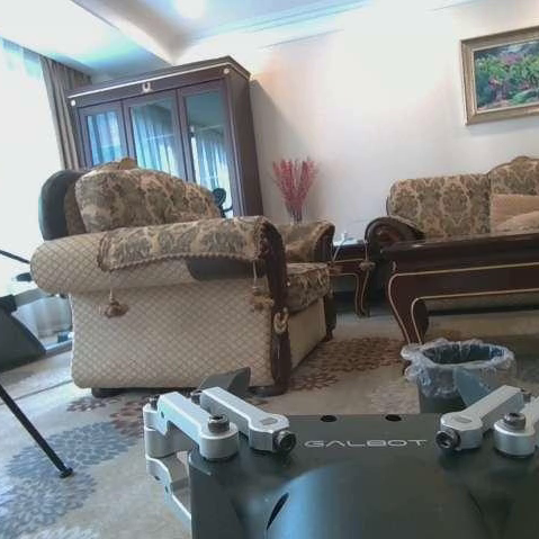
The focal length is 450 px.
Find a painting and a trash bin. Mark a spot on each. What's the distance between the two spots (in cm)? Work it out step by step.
Painting: pixel (518, 71), depth ≈ 341.5 cm
Trash bin: pixel (442, 398), depth ≈ 101.8 cm
Offset in the image plane ≈ 222.5 cm
Depth offset = 341.5 − 101.8 = 239.7 cm
Total distance = √(offset in the image plane² + depth offset²) = √(222.5² + 239.7²) = 327.1 cm
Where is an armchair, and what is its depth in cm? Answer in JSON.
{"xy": [185, 297], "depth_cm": 168.7}
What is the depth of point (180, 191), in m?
2.236
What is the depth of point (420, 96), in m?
3.608
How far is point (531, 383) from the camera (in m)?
1.519
